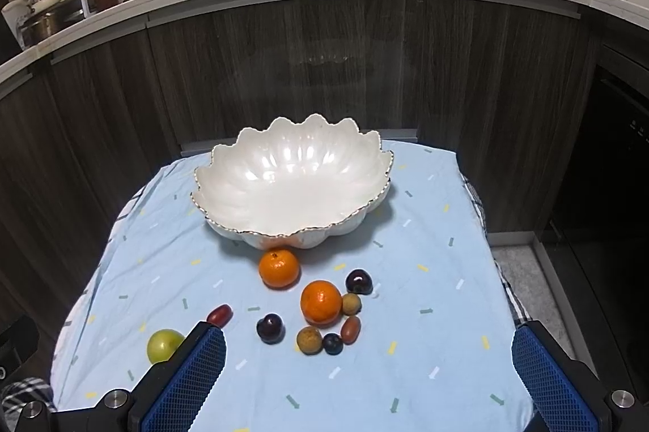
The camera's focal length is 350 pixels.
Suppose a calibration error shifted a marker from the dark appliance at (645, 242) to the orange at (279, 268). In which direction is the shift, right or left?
Left.
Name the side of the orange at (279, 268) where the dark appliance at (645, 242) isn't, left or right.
Left.
